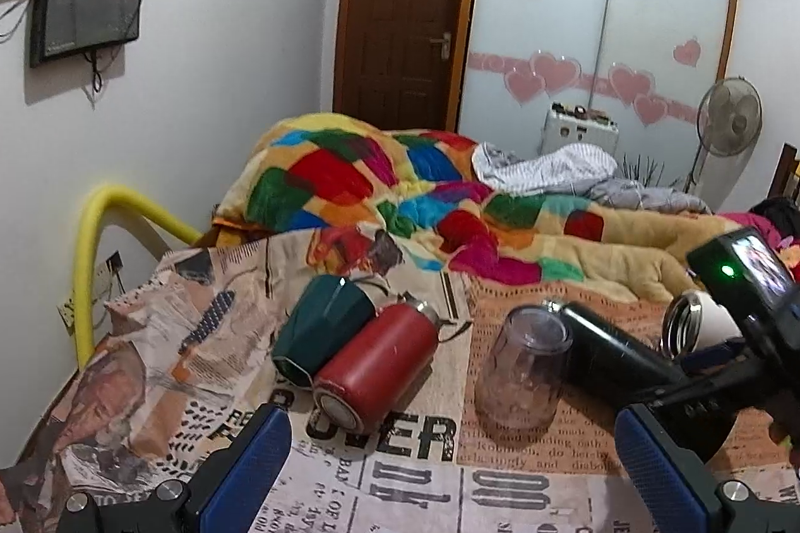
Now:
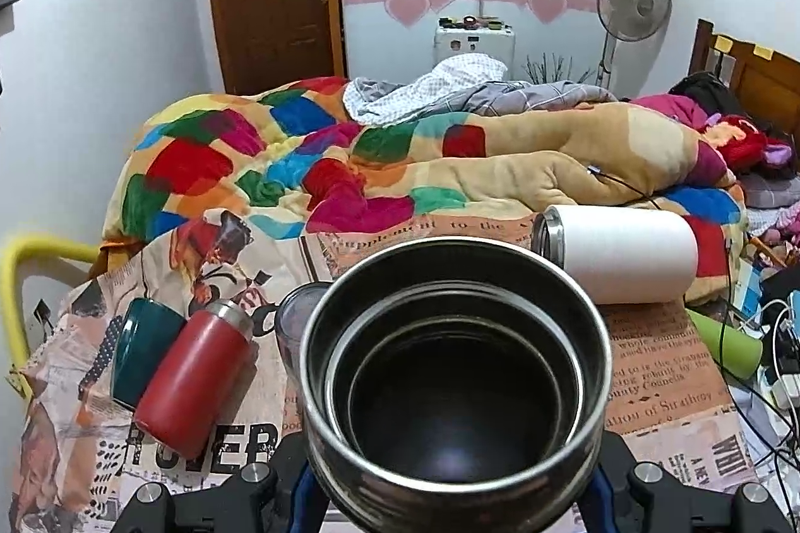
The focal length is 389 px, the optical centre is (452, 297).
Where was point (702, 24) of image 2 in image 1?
[787, 148]
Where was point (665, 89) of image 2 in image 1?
[746, 208]
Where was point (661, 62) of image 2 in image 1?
[744, 180]
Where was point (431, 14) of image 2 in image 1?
[545, 96]
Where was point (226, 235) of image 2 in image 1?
[380, 250]
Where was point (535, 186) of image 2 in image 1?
[644, 277]
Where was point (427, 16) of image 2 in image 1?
[540, 97]
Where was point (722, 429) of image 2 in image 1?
[786, 479]
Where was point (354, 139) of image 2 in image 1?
[486, 199]
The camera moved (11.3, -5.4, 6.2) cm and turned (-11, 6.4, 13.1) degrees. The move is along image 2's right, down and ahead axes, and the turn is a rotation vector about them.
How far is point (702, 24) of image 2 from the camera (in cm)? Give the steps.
In image 1: (787, 148)
Lens distortion: too large to triangulate
Estimated depth ≈ 101.3 cm
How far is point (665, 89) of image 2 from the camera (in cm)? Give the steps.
In image 1: (746, 208)
Lens distortion: too large to triangulate
Estimated depth ≈ 148.3 cm
